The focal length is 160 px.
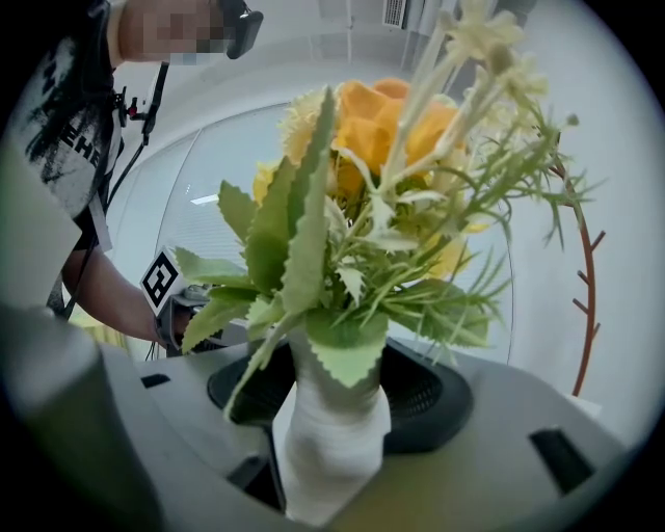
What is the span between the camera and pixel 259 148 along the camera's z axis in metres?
0.829

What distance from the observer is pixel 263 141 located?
839mm

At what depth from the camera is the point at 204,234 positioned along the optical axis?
2.413ft

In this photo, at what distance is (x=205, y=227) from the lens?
2.444 feet

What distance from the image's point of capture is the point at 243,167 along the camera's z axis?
804 mm

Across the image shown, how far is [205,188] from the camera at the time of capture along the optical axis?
0.806 metres

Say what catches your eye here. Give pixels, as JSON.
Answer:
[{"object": "narrow-necked vase", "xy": [330, 448]}]

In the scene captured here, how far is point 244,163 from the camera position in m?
0.810
